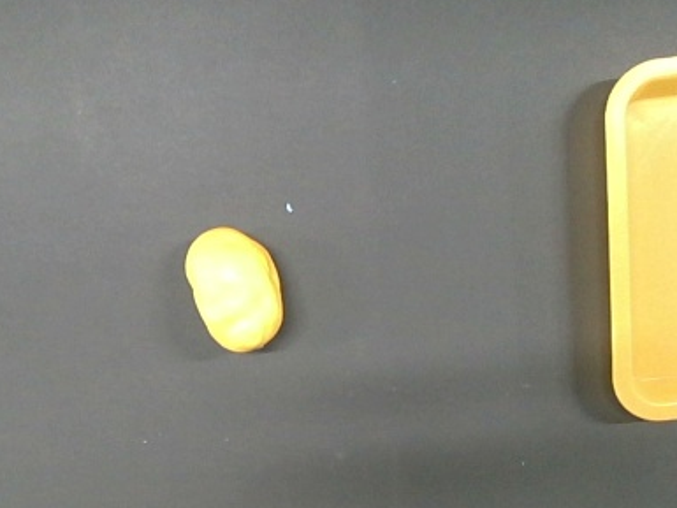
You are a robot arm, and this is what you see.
Question: The potato should sit in the middle of the final image. Adding canvas is not allowed, only trimming: which side, left or right?
Answer: right

Question: Suppose you stand behind the camera facing the same way. Which shoulder, right or left, is the potato farther from?
Answer: right

